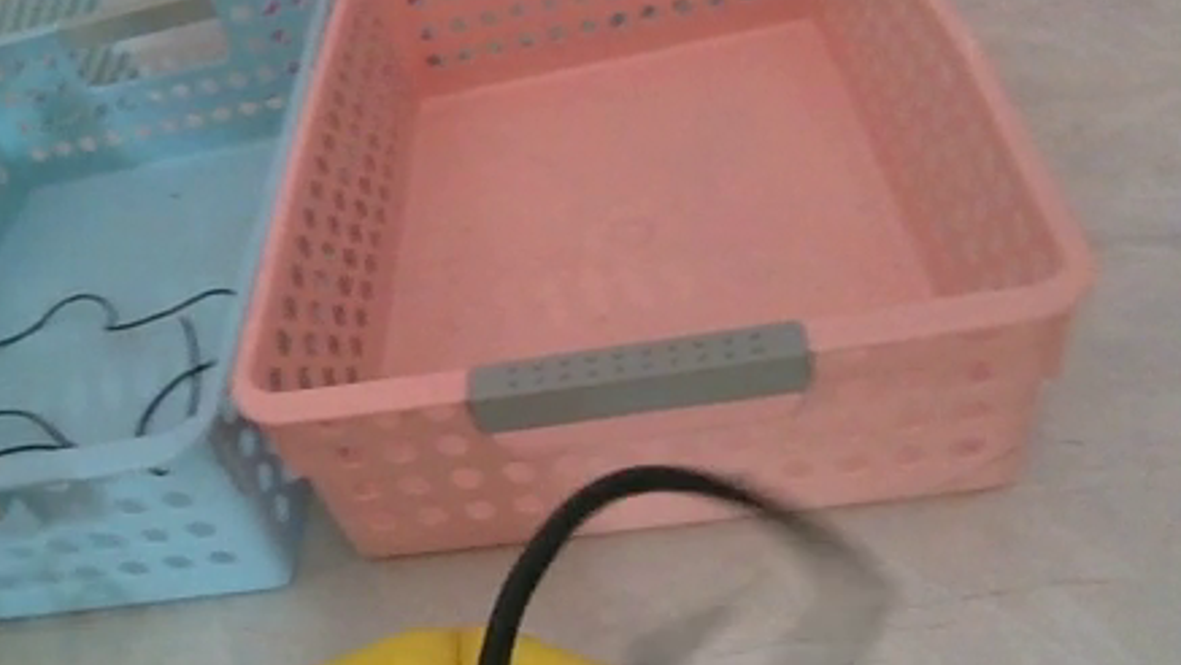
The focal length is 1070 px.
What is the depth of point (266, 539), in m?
0.312
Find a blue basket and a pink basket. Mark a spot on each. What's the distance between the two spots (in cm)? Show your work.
Blue basket: pixel (95, 158), depth: about 54.9 cm
Pink basket: pixel (704, 201), depth: about 41.0 cm
Gap in the image plane: about 28.2 cm
Depth gap = 54.9 - 41.0 = 13.9 cm
Straight-line distance = sqrt(gap in the image plane^2 + depth gap^2) = sqrt(28.2^2 + 13.9^2) = 31.4 cm
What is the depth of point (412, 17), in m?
0.497
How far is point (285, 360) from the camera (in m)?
0.305
